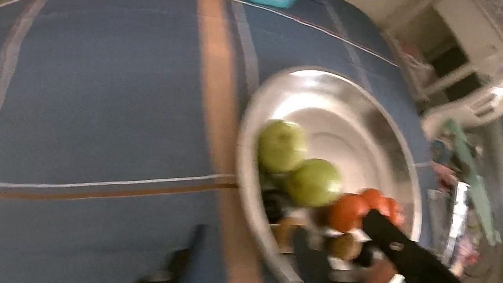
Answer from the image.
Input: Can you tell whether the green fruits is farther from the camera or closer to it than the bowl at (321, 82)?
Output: closer
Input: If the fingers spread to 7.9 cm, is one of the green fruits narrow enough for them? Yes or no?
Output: yes
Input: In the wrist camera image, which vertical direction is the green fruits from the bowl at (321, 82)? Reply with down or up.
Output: down
